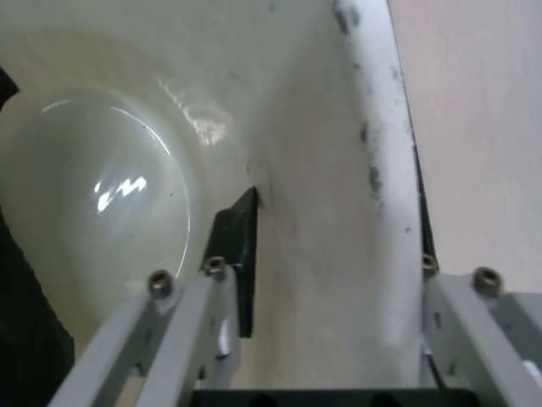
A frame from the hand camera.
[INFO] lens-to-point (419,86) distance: 13.5 inches
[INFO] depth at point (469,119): 11.8 inches
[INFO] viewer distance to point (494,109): 10.9 inches
